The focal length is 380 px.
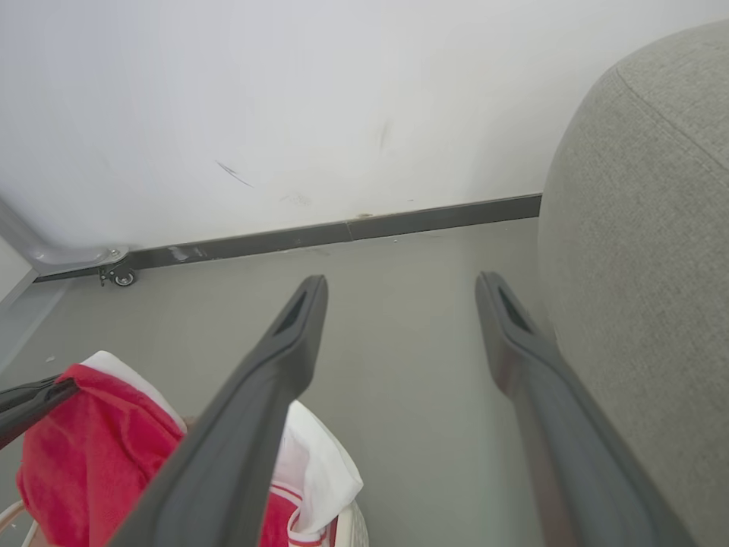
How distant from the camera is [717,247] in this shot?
148mm

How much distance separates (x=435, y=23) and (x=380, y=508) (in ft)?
1.891

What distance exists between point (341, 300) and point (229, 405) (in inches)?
21.67

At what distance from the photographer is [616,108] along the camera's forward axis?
0.232 metres

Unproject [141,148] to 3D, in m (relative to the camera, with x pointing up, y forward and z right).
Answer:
(0.207, 0.625, -0.368)

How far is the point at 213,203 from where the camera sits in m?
0.698

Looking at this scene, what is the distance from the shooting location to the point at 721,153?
0.515ft

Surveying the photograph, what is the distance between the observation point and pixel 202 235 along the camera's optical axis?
0.758 m

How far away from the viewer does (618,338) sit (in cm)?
21.0

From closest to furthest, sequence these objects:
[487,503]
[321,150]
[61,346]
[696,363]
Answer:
[696,363] → [487,503] → [321,150] → [61,346]

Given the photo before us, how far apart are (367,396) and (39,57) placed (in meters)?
0.670

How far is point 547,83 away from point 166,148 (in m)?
0.592

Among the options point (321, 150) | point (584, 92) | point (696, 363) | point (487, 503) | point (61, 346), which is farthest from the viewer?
point (61, 346)

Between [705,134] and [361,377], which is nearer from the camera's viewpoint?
[705,134]

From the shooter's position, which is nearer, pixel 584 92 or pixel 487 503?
pixel 487 503

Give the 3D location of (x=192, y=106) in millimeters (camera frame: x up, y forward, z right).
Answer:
(251, 567, -258)

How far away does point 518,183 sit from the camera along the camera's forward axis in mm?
614

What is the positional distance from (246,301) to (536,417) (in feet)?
2.145

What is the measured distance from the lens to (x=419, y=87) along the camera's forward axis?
0.517 metres

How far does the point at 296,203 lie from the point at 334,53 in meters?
0.263

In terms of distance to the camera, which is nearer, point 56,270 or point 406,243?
point 406,243

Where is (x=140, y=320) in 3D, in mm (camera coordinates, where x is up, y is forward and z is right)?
(-89, 713, -418)

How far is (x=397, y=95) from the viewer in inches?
20.78
